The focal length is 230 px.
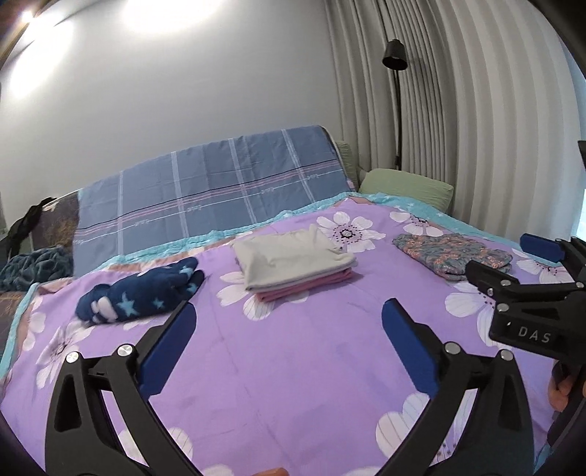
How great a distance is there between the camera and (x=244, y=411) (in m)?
0.209

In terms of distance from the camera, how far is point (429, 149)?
3.037ft

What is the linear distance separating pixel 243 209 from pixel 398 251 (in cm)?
70.2

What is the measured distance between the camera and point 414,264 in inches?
17.37

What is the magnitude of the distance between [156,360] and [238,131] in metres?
1.341

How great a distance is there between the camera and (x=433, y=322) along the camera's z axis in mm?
275

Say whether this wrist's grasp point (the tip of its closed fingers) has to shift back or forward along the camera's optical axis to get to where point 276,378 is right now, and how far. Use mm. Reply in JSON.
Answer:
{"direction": "forward", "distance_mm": 122}

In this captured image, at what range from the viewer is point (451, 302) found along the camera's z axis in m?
0.294

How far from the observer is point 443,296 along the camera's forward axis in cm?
31.4

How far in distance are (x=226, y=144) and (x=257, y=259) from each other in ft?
2.795

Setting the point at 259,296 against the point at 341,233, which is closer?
the point at 259,296

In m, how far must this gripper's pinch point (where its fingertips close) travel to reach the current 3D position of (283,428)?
0.188

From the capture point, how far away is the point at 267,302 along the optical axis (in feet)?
1.304

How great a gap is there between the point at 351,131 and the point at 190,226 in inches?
49.00

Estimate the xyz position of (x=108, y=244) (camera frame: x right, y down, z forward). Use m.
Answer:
(-0.790, 0.028, 0.741)

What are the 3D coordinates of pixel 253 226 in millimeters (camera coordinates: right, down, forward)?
(-160, -49, 977)

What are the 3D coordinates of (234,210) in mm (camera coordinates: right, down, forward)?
(-255, -124, 997)

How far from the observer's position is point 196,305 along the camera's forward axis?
1.352 feet

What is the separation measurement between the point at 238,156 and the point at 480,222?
128.1 centimetres

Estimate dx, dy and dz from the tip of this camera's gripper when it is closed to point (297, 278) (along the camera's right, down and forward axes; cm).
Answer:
(1.4, 4.0, 27.9)

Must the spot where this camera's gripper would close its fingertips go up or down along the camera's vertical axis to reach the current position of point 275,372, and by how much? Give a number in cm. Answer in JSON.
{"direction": "down", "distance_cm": 14.5}

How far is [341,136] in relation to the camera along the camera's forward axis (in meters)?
1.529

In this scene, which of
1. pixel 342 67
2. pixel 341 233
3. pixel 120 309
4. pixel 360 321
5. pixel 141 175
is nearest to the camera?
pixel 360 321

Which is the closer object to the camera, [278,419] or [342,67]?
[278,419]

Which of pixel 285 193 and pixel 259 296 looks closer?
pixel 259 296

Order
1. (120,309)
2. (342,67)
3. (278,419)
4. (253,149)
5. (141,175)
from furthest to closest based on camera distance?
(342,67), (253,149), (141,175), (120,309), (278,419)

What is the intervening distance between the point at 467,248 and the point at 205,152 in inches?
45.01
